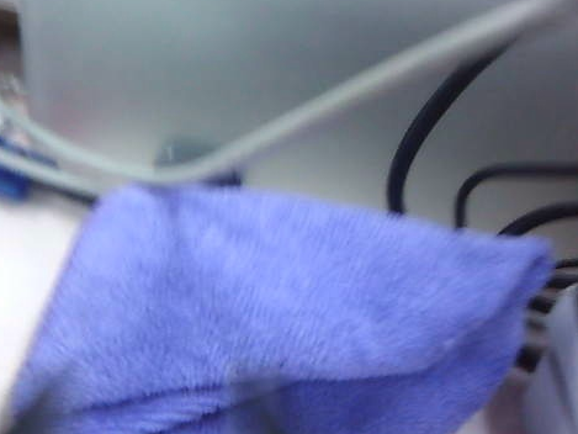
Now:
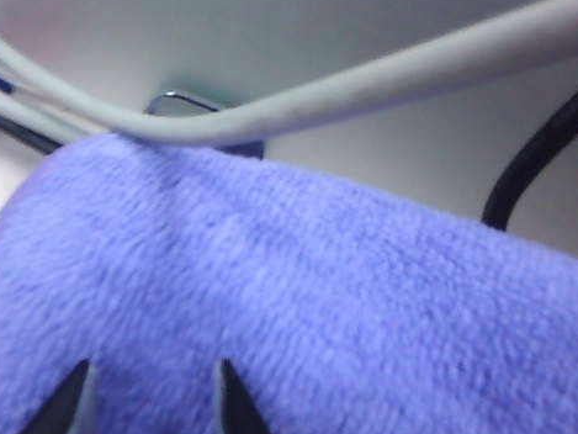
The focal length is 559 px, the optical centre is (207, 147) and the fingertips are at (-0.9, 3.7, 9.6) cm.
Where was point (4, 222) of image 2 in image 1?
[77, 246]
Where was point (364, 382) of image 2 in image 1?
[299, 306]
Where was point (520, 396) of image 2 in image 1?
[391, 301]
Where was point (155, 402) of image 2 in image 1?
[182, 336]
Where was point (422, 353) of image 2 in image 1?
[334, 286]
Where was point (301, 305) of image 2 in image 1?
[259, 268]
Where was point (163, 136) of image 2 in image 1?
[167, 180]
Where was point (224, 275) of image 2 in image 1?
[212, 257]
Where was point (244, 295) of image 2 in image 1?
[224, 267]
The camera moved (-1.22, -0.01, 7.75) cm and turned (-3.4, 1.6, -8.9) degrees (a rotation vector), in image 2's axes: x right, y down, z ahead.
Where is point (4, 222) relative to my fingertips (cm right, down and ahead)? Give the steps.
In image 1: (77, 246)
Lens distortion: small
With the camera's turn undone = (77, 246) rotated by (3.4, -1.6, 8.9) degrees = (50, 190)
Disparity in x = 50 - 4 = 46 px
Pixels from centre = 50 - 207 = -157 px
Depth = (focal length · move right - pixels from centre · move ahead) / disparity = (559 · (-1.22) - (-157) · 7.75) / 46 = (-681.98 - (-1216.75)) / 46 = 534.77 / 46 = 11.6 cm
Right of the camera = (x - centre x) · depth / focal length = (4 - 207) · 11.6 / 559 = -4.2 cm
Down from the camera = (y - centre y) · depth / focal length = (222 - 147) · 11.6 / 559 = 1.6 cm
From the fingertips = (right, down, depth) - fingertips = (-4.2, 1.6, 11.6) - (-0.9, 3.7, 9.6) = (-3.3, -2.1, 2.0) cm
Between the fingers? no
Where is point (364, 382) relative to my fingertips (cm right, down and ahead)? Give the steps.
In image 1: (299, 306)
Lens distortion: small
With the camera's turn undone = (299, 306) rotated by (3.4, -1.6, 8.9) degrees = (259, 281)
Disparity in x = 259 - 364 = -105 px
Pixels from centre = 259 - 207 = 52 px
Depth = (focal length · move right - pixels from centre · move ahead) / disparity = (559 · (-1.22) - 52 · 7.75) / (-105) = (-681.98 - 403) / (-105) = -1084.98 / (-105) = 10.3 cm
Right of the camera = (x - centre x) · depth / focal length = (364 - 207) · 10.3 / 559 = 2.9 cm
Down from the camera = (y - centre y) · depth / focal length = (382 - 147) · 10.3 / 559 = 4.3 cm
From the fingertips = (right, down, depth) - fingertips = (2.9, 4.3, 10.3) - (-0.9, 3.7, 9.6) = (3.8, 0.6, 0.7) cm
Between the fingers? maybe
